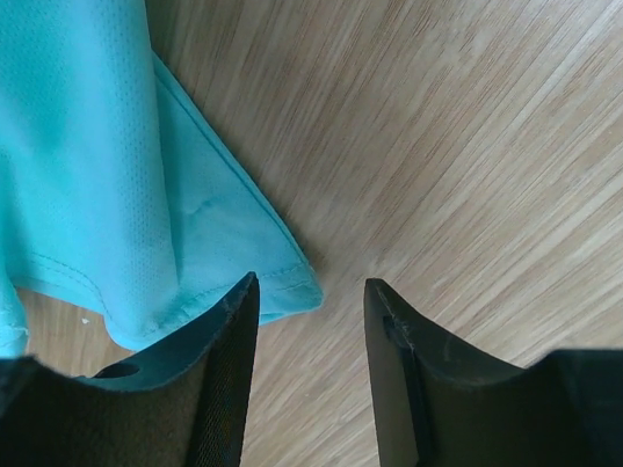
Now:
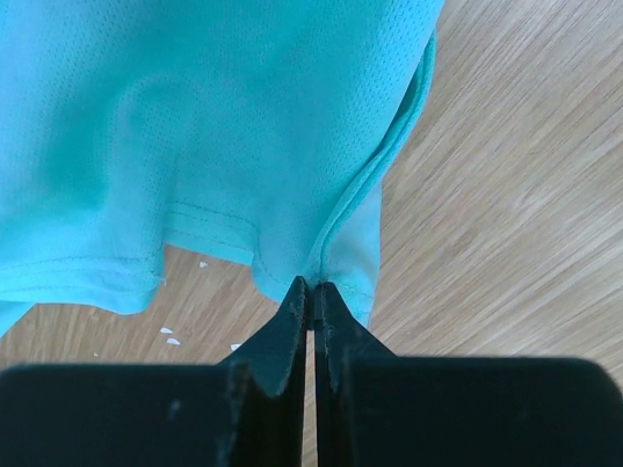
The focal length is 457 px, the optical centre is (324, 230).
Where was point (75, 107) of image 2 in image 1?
out of view
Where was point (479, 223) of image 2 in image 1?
[339, 287]
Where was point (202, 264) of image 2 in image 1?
[84, 321]
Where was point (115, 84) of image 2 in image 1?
out of view
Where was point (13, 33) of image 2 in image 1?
out of view
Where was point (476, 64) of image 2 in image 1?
[277, 125]
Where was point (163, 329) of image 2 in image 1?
hidden
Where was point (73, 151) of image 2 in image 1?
out of view
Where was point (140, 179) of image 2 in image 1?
out of view
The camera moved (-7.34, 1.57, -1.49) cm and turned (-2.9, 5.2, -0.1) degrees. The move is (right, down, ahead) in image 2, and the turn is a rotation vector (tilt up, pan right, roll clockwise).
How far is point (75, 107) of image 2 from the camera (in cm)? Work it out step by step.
In image 1: out of view, so can't triangulate
Depth by eye ≈ 14.2 cm
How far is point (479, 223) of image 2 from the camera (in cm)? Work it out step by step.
In image 1: (339, 287)
Lens distortion: small
With the camera's turn undone = (339, 287) rotated by (2.9, -5.2, 0.1) degrees = (297, 264)
Parallax in x = 297 - 479 = -182 px
Pixels from centre = 297 - 324 = -27 px
Depth = (focal length × move right - pixels from centre × move ahead) / parallax = (457 × (-7.34) - (-27) × (-1.49)) / (-182) = (-3354.38 - 40.23) / (-182) = -3394.61 / (-182) = 18.7 cm
